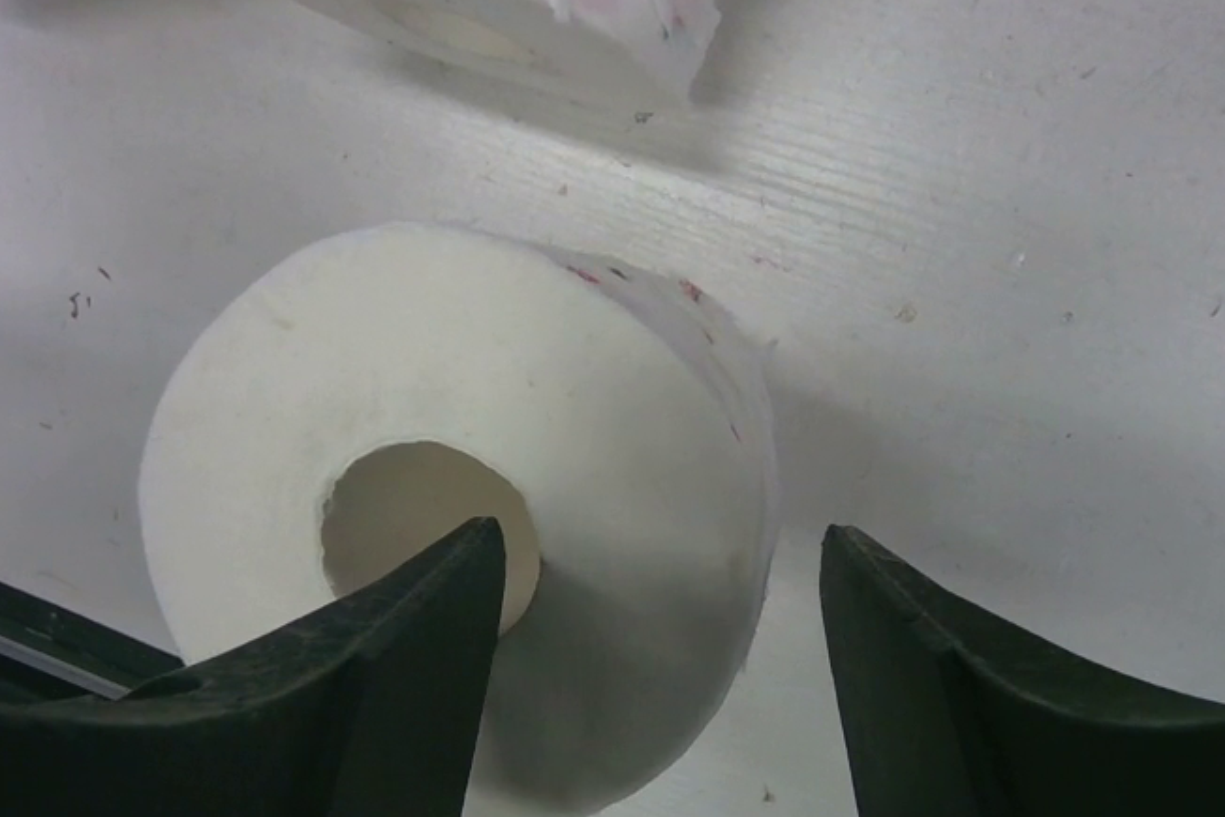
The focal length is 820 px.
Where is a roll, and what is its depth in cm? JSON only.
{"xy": [453, 374], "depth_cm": 13.3}
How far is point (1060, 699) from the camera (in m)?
0.070
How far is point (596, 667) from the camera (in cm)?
13.7
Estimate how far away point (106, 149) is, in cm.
26.0
